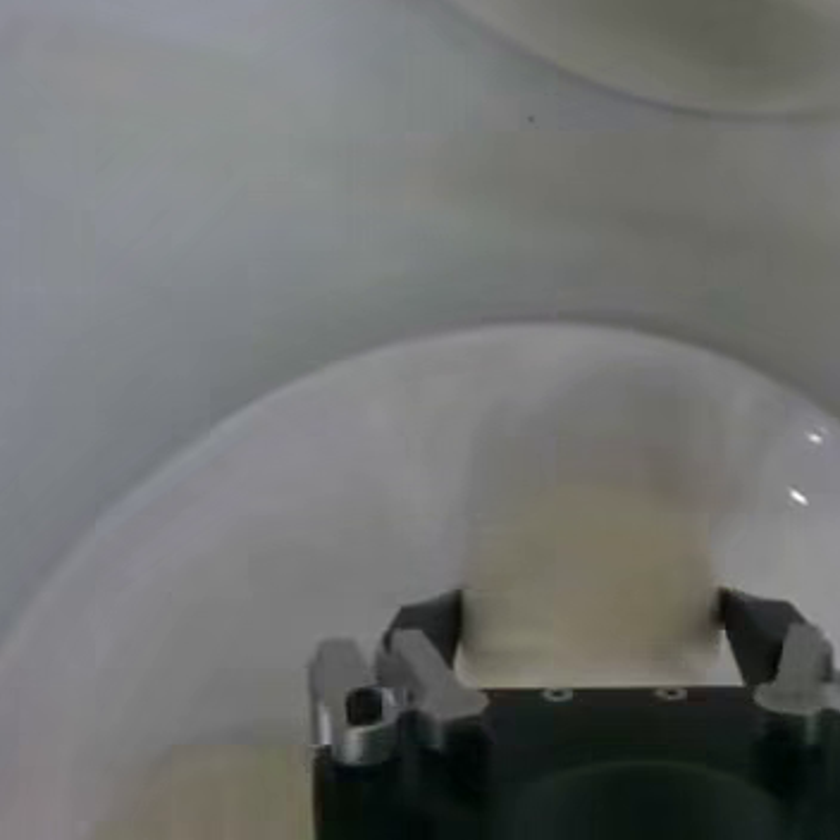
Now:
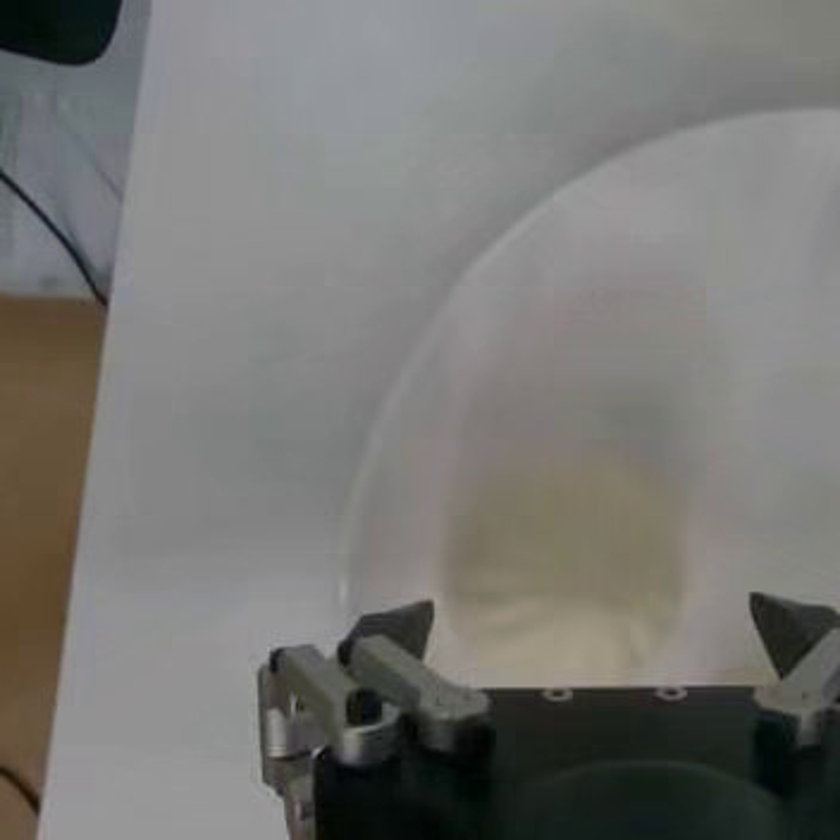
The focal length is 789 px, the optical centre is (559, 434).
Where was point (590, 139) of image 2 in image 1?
[251, 350]
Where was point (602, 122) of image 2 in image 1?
[265, 329]
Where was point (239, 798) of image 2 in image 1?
out of view
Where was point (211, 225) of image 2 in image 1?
out of view
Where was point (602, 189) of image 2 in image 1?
[239, 432]
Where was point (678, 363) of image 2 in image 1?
[371, 609]
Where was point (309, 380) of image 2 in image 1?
out of view
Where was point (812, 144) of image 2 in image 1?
[496, 360]
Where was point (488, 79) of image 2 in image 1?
[116, 287]
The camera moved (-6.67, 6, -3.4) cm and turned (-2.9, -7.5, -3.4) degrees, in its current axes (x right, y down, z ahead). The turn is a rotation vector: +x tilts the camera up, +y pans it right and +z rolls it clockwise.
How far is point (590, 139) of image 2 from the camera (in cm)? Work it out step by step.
Match in image 1: (251, 350)
Lens distortion: small
With the camera's turn undone = (251, 350) rotated by (2.9, 7.5, 3.4) degrees = (370, 299)
Disparity in x = 370 - 590 = -220 px
Pixels from centre = 370 - 559 = -189 px
Depth = (focal length * move right - pixels from centre * move ahead) / disparity = (789 * (-6.67) - (-189) * (-3.4)) / (-220) = (-5262.63 - 642.6) / (-220) = -5905.23 / (-220) = 26.8 cm
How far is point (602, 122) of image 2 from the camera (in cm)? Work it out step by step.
Match in image 1: (265, 329)
Lens distortion: small
With the camera's turn undone = (265, 329) rotated by (2.9, 7.5, 3.4) degrees = (383, 279)
Disparity in x = 383 - 602 = -219 px
Pixels from centre = 383 - 559 = -176 px
Depth = (focal length * move right - pixels from centre * move ahead) / disparity = (789 * (-6.67) - (-176) * (-3.4)) / (-219) = (-5262.63 - 598.4) / (-219) = -5861.03 / (-219) = 26.8 cm
